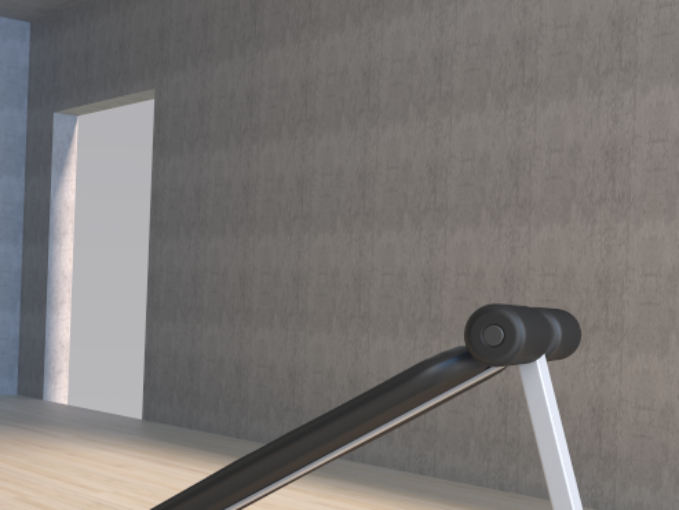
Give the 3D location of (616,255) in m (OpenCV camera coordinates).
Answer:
(1.06, 0.01, 4.76)

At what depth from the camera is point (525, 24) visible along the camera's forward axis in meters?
5.22

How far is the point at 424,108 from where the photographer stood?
5.67 meters

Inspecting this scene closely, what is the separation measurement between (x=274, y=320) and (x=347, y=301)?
62cm

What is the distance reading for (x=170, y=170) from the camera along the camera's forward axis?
743 cm

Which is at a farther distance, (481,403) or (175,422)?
(175,422)

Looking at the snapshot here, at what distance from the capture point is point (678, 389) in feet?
14.7

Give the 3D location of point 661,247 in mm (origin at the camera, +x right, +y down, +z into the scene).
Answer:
(1194, -24, 4602)

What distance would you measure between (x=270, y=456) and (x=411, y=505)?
9.87 ft

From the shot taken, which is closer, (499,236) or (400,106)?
(499,236)

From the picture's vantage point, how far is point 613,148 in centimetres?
481

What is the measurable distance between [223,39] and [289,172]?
106cm

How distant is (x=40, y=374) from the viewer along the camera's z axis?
28.6 ft

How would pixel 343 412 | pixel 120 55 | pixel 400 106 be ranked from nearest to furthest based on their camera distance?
pixel 343 412 < pixel 400 106 < pixel 120 55

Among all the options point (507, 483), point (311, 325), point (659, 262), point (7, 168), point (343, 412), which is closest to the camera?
point (343, 412)

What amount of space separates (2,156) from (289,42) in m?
3.32

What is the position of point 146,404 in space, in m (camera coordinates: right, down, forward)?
(-1.20, 0.93, 7.50)

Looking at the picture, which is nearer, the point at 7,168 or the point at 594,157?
the point at 594,157

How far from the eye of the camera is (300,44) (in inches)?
254

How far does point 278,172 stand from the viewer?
21.5 ft

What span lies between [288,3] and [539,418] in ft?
16.7

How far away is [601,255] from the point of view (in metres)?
4.82

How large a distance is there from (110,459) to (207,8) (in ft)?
9.51
